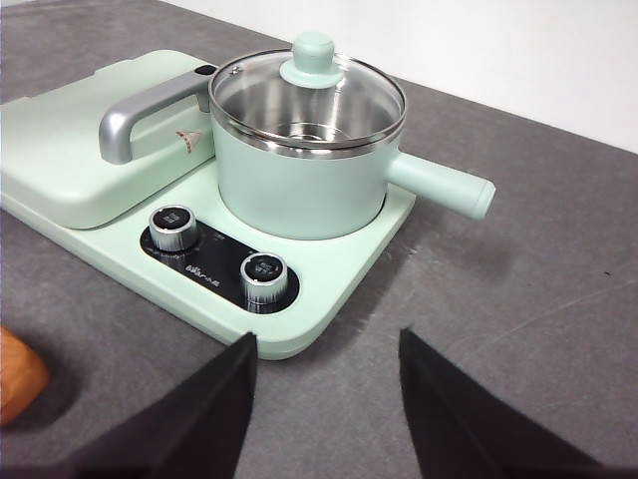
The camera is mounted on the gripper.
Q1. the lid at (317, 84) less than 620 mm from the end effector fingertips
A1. Yes

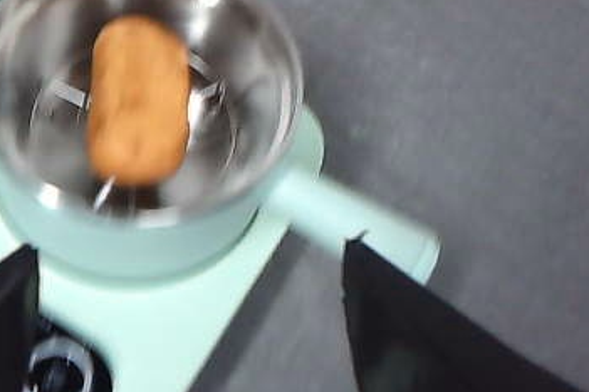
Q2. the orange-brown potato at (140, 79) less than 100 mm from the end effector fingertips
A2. No

